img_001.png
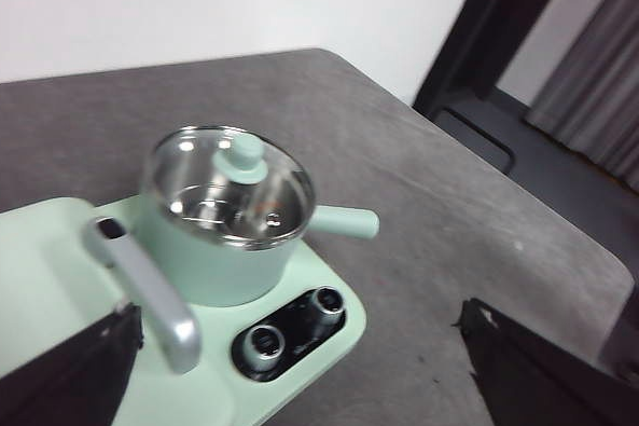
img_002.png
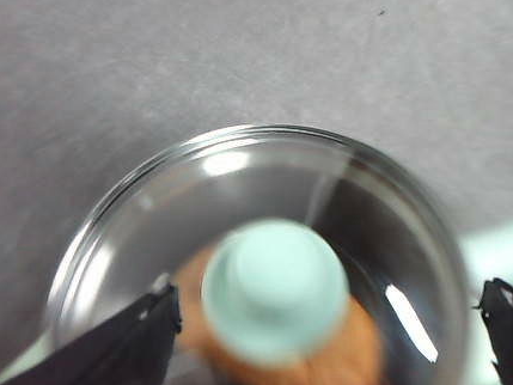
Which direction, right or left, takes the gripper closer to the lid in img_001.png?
left
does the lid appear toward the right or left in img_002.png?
right
